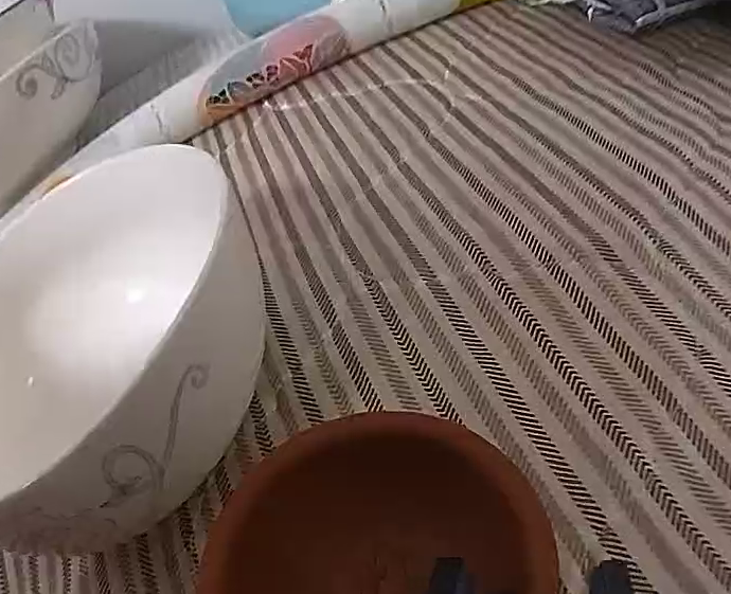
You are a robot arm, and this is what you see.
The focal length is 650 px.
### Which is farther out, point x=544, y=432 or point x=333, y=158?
point x=333, y=158

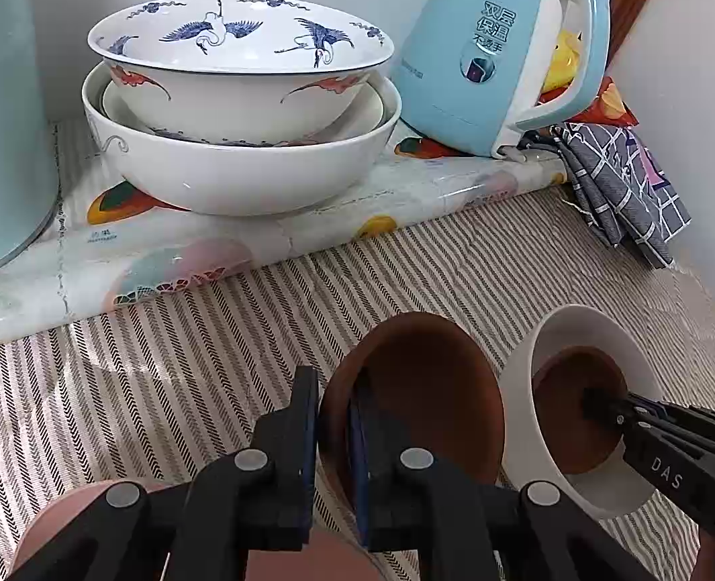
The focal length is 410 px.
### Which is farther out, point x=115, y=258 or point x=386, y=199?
point x=386, y=199

